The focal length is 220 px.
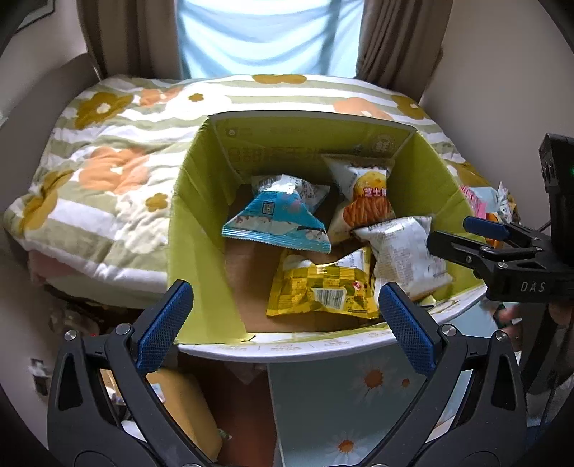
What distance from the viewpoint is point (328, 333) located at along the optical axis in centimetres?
21.1

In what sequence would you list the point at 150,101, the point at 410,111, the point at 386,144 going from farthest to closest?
the point at 410,111 > the point at 150,101 > the point at 386,144

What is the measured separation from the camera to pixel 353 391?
0.197m

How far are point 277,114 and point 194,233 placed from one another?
0.166 metres

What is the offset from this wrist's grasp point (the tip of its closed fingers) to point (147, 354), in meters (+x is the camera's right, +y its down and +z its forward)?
(-0.051, 0.014, -0.073)

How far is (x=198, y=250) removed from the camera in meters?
0.191

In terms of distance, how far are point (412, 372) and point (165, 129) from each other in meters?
0.956

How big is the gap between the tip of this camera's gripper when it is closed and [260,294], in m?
0.132

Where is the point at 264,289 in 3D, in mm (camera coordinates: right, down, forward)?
(-25, 82, 252)

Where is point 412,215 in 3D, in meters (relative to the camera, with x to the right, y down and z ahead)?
(0.189, -0.008, 0.294)

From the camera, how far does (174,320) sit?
0.084 metres

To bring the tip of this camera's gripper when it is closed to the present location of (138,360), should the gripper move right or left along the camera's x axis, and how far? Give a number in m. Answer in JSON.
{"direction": "left", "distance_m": 0.052}

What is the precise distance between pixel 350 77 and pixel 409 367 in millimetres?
1487

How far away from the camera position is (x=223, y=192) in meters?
0.291

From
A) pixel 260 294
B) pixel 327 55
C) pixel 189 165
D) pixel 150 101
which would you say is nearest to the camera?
pixel 189 165

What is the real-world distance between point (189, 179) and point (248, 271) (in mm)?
130

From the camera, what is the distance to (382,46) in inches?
35.81

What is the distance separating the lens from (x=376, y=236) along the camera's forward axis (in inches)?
9.38

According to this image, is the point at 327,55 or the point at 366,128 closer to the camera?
the point at 366,128

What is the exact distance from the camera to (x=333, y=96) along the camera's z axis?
894mm

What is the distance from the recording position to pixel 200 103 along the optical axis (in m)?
0.767

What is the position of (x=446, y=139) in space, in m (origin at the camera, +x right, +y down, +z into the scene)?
(0.794, -0.399, 0.831)

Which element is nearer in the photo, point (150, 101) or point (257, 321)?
point (257, 321)

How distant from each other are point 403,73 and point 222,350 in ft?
5.305

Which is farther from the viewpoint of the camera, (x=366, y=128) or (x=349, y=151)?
(x=349, y=151)

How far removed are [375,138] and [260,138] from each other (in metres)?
0.160

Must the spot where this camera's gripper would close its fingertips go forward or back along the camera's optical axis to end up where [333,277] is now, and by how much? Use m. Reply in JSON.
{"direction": "forward", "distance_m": 0.090}
